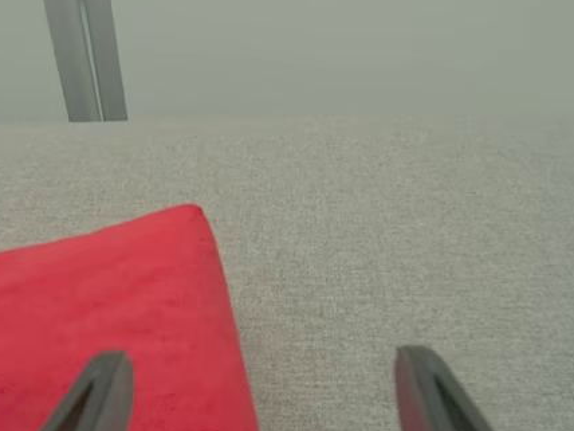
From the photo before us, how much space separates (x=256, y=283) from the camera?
0.969ft

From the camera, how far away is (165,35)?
0.808 metres

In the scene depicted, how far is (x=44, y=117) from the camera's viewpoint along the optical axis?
833mm

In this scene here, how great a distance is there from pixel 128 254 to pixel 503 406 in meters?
0.144

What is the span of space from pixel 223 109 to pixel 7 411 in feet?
2.273

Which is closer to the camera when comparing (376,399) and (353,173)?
(376,399)

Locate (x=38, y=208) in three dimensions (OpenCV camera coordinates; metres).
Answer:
(-0.133, -0.004, 0.351)

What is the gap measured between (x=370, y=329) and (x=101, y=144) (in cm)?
25.1

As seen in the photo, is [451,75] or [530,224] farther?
[451,75]

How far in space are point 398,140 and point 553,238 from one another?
145 mm

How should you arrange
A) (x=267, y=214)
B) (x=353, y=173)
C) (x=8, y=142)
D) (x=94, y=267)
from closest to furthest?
(x=94, y=267)
(x=267, y=214)
(x=353, y=173)
(x=8, y=142)

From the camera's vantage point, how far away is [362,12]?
80.1cm

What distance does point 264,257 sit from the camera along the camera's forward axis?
31.4cm

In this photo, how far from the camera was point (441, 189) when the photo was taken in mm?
382

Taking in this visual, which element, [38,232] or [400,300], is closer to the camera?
[400,300]

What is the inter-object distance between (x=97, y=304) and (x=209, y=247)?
0.044 metres

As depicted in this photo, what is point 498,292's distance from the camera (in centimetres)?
29.6

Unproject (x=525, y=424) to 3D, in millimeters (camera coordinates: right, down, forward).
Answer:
(84, 73, 230)

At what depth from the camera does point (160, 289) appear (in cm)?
21.4

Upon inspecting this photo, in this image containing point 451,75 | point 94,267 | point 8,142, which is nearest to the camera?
point 94,267

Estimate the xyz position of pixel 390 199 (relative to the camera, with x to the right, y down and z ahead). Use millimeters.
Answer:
(56, -8, 371)

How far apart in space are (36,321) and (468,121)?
36.7 centimetres

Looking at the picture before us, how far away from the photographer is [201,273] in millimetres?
220
